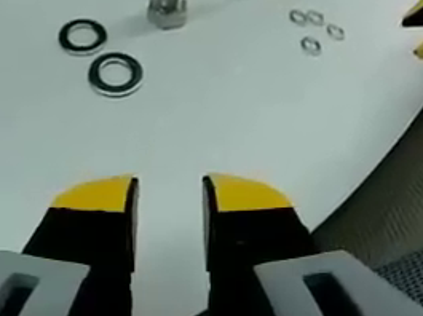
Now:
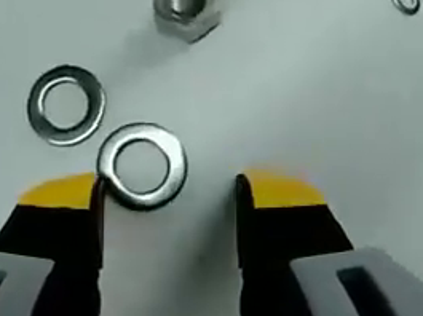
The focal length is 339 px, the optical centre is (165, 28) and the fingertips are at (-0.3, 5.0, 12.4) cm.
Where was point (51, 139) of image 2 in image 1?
[69, 50]
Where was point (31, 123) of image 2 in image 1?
[59, 41]
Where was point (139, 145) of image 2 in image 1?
[118, 64]
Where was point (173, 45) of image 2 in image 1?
[153, 27]
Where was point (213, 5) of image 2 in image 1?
[182, 12]
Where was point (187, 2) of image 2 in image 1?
out of view
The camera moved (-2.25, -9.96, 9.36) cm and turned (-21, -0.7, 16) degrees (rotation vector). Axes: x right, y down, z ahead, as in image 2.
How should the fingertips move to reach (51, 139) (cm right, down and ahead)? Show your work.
Match in image 1: (69, 50)
Lens distortion: significant, but it mostly cancels in the depth
With the camera's turn undone = (69, 50) rotated by (21, 0.7, -16) degrees = (63, -49)
Disparity in y = -49 - 139 = -188 px
Pixels from centre = -49 - 28 = -77 px
Depth = (focal length * move down - pixels from centre * move ahead) / disparity = (339 * (-9.96) - (-77) * 9.36) / (-188) = (-3376.44 - (-720.72)) / (-188) = -2655.72 / (-188) = 14.1 cm
Right of the camera ≈ -5.1 cm
Down from the camera ≈ 5.0 cm
From the fingertips = (right, down, depth) - fingertips = (-5.1, 5.0, 14.1) - (-0.3, 5.0, 12.4) = (-4.8, 0.0, 1.7) cm
Between the fingers? no
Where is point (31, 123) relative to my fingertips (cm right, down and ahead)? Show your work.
Match in image 1: (59, 41)
Lens distortion: significant, but it mostly cancels in the depth
With the camera's turn undone = (59, 41) rotated by (21, 0.7, -16) degrees = (50, -55)
Disparity in y = -55 - 123 = -178 px
Pixels from centre = -55 - 28 = -83 px
Depth = (focal length * move down - pixels from centre * move ahead) / disparity = (339 * (-9.96) - (-83) * 9.36) / (-178) = (-3376.44 - (-776.88)) / (-178) = -2599.56 / (-178) = 14.6 cm
Right of the camera ≈ -6.3 cm
Down from the camera ≈ 4.5 cm
From the fingertips = (right, down, depth) - fingertips = (-6.3, 4.5, 14.6) - (-0.3, 5.0, 12.4) = (-6.0, -0.5, 2.2) cm
Between the fingers? no
